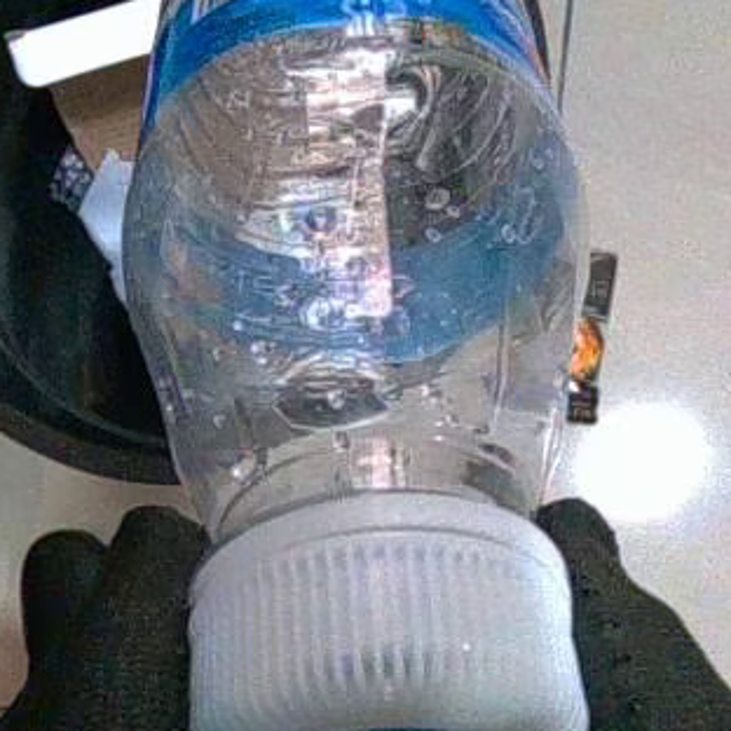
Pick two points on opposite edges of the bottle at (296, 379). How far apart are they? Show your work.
Actual size ≈ 4.5 cm
Opposite edges: (153, 379), (563, 379)
Size in the image = 563 - 153 = 410 px
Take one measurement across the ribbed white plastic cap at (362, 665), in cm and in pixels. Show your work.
Actual size ≈ 2.8 cm
Opposite edges: (194, 669), (575, 660)
Size in the image = sqrt((575 - 194)^2 + (669 - 660)^2) = 381 px
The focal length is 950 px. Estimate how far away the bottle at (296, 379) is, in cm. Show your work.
Depth = focal length * actual size / size in the image = 950 * 4.5 / 410 = 10.4 cm
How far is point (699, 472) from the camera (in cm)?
52.3
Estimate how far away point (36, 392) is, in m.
0.37
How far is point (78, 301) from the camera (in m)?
0.44
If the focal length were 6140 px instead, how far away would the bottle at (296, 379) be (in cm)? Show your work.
Depth = focal length * actual size / size in the image = 6140 * 4.5 / 410 = 67.4 cm
